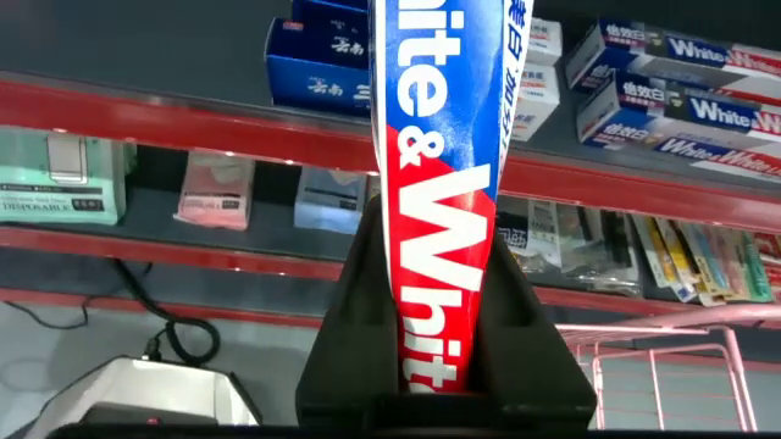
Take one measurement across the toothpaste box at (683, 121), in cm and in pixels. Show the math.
Physical span ≈ 6.1 cm
Edge pixels: (677, 156), (691, 87)
Apparent span = sqrt((691 - 677)^2 + (156 - 87)^2) = 70 px
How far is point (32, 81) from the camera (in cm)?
28.4
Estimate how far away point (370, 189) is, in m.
0.738
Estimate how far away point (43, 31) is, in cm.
30.4
